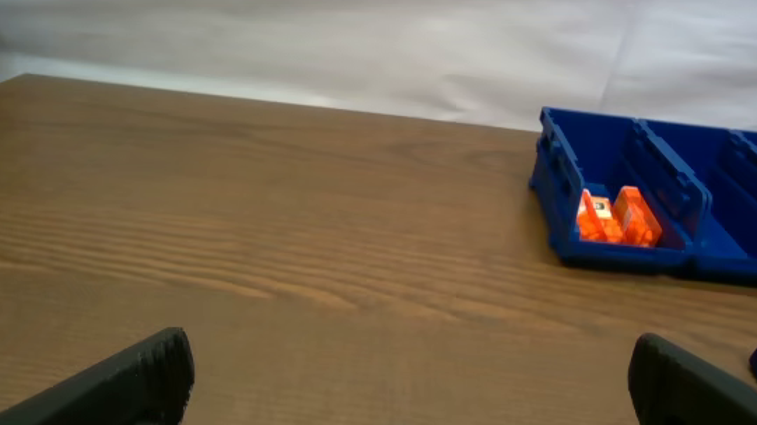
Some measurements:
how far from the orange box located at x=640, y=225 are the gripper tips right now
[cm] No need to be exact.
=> 34 centimeters
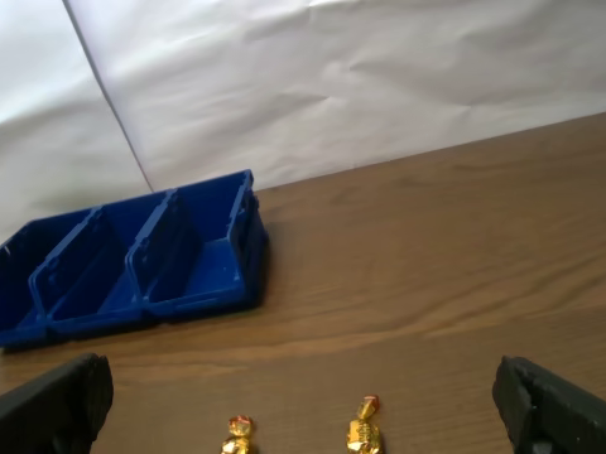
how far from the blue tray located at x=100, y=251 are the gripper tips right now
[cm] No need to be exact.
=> 44 centimeters
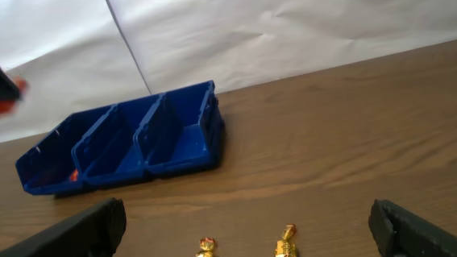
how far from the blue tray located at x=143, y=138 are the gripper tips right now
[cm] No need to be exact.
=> 32 centimeters
